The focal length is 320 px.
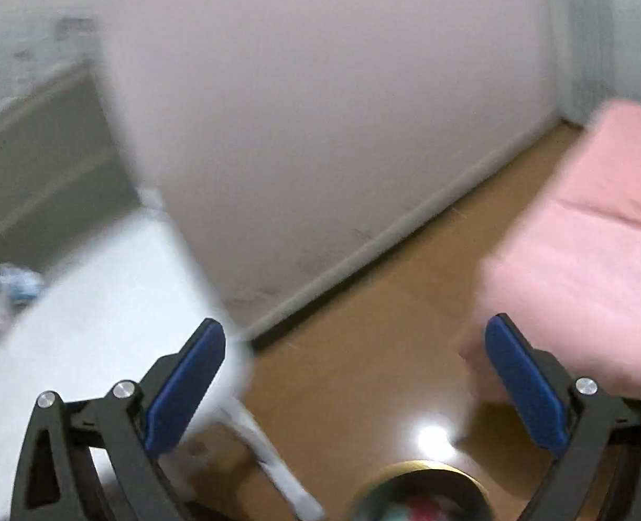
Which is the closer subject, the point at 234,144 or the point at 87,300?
the point at 87,300

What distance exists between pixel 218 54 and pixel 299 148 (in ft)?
1.143

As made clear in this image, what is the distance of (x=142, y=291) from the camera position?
0.342m

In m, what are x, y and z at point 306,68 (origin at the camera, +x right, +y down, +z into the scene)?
(-0.050, -0.515, 0.762)

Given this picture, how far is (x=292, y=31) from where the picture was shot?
68.8cm

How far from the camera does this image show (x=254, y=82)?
2.313 feet

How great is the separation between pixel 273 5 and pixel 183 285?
734 mm

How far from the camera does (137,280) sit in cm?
36.3

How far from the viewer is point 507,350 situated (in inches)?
3.50

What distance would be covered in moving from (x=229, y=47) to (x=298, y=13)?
0.218 metres

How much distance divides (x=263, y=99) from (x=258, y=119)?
53mm

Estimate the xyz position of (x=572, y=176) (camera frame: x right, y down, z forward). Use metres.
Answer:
(0.742, -0.236, 0.713)

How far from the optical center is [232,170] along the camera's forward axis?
0.778 m

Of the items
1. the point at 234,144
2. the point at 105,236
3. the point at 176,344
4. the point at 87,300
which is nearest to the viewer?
the point at 176,344

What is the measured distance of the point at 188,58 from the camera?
0.590 metres

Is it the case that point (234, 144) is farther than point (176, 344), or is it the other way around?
point (234, 144)

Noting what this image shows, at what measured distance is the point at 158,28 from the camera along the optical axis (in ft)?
1.678

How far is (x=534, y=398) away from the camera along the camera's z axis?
0.068m

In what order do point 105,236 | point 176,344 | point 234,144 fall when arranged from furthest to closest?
point 234,144 → point 105,236 → point 176,344

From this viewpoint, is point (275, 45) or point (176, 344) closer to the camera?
point (176, 344)

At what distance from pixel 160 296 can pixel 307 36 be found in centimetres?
76.2

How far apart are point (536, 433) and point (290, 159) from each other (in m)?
0.870

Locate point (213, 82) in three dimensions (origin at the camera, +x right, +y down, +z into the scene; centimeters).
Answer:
(-26.7, -41.3, 64.9)
